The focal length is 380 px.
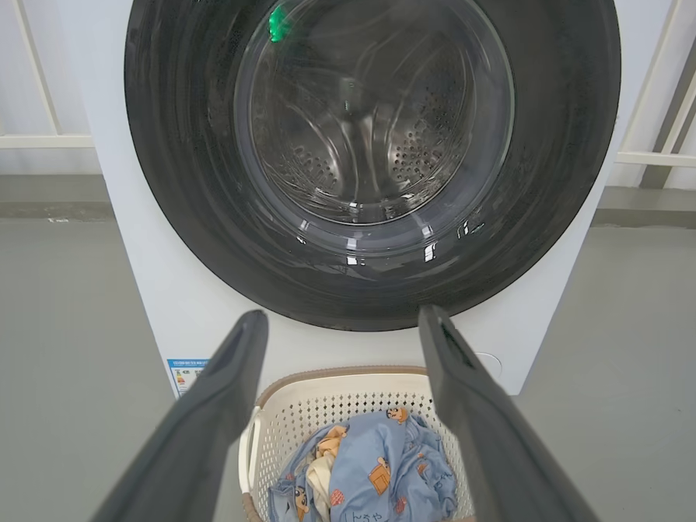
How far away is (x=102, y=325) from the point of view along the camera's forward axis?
0.786 metres

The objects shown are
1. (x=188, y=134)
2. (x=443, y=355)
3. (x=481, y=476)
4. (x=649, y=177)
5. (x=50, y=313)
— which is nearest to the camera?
(x=481, y=476)

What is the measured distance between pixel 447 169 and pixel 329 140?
0.148 m

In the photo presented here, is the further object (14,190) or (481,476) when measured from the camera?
(14,190)

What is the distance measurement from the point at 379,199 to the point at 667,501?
592 mm

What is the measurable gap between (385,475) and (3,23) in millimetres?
1385

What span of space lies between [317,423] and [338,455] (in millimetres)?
88

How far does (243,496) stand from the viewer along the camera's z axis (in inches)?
15.24

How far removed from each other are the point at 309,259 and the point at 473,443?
39.6 centimetres

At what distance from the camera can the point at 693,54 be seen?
1.081m

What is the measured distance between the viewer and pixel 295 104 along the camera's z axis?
1.374 ft

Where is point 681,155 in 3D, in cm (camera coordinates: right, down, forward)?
(116.1, -36.8, 126.3)

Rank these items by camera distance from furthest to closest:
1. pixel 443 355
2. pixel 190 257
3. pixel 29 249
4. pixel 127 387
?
pixel 29 249 → pixel 127 387 → pixel 190 257 → pixel 443 355

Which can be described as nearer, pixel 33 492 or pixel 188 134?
pixel 188 134

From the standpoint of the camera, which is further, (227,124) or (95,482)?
(95,482)

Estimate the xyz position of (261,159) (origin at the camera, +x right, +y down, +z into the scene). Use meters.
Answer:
(-0.097, -0.112, 0.425)

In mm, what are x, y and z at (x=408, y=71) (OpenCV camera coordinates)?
(65, -204, 403)

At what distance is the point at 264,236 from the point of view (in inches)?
17.48

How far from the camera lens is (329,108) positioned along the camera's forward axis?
428 mm

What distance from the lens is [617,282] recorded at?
3.290ft

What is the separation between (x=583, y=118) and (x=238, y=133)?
0.348 m

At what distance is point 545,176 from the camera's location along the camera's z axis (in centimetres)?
40.3

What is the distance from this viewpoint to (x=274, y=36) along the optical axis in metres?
0.358
